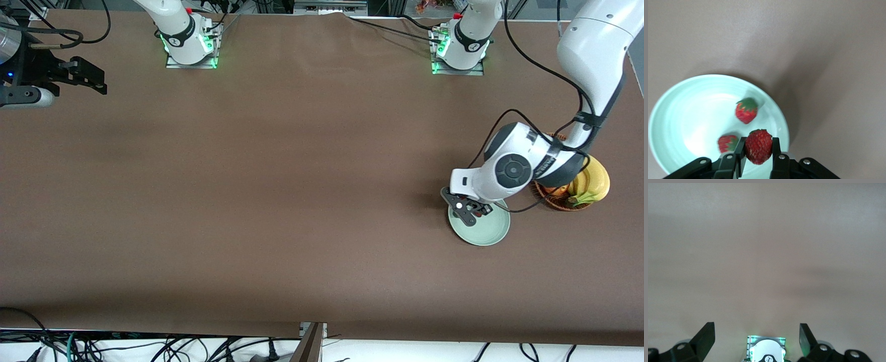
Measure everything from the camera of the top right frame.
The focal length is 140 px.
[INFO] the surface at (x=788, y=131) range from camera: 0.230 m
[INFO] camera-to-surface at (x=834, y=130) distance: 0.231 m
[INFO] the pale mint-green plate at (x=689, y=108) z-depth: 0.213 m
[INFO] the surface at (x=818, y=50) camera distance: 0.199 m
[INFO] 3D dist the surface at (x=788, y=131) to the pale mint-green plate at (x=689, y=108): 0.156 m
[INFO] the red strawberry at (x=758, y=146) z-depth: 0.132 m
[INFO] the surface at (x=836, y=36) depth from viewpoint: 0.195 m
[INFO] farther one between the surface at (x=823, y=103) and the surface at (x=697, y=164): the surface at (x=823, y=103)
